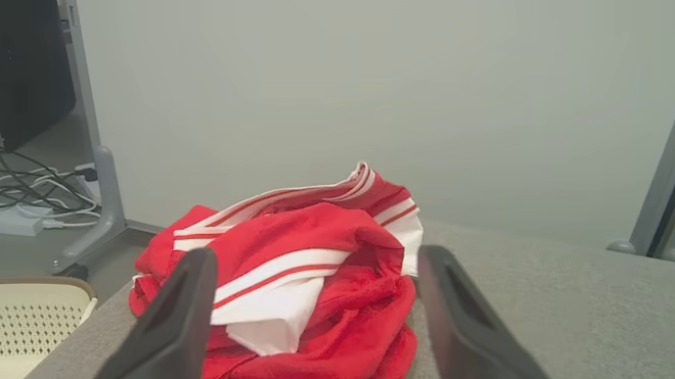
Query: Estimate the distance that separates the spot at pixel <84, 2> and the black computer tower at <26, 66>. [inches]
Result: 39 inches
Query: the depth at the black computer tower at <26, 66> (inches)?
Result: 66 inches
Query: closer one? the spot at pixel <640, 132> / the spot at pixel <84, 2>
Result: The spot at pixel <640, 132>
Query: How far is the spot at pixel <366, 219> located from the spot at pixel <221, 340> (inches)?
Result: 5 inches
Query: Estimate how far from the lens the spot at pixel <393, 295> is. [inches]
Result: 14 inches
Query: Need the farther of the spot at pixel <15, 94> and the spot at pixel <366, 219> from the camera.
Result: The spot at pixel <15, 94>
